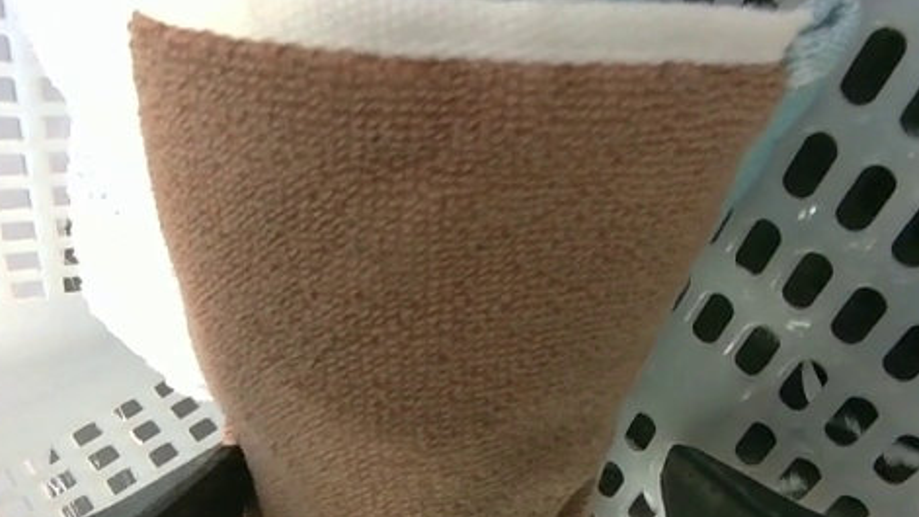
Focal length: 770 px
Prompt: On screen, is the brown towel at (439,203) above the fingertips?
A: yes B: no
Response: A

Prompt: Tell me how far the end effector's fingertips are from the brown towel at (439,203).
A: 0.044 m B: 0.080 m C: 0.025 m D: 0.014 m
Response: B

